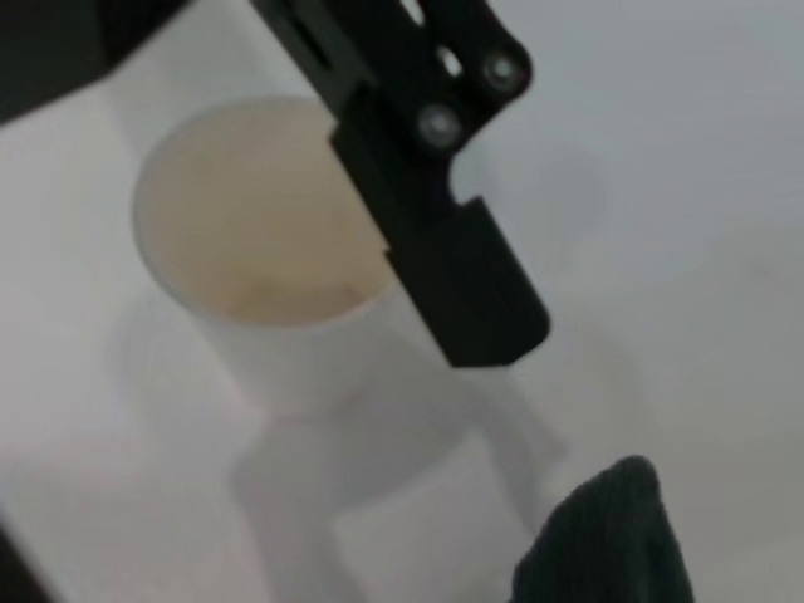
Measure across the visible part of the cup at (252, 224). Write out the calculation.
Physical span ≈ 10.3 cm
Edges: (204, 113), (332, 409)
Span in the image = √((332 − 204)² + (409 − 113)²) = 322 px
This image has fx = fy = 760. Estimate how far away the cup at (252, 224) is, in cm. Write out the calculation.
Depth = focal length × physical span ÷ span in the image = 760 × 10.3 ÷ 322 = 24.3 cm
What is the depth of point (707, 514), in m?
0.257
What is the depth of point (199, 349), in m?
0.270
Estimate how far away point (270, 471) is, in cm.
25.1
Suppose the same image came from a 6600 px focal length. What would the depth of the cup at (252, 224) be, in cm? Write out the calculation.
Depth = focal length × physical span ÷ span in the image = 6600 × 10.3 ÷ 322 = 211.1 cm
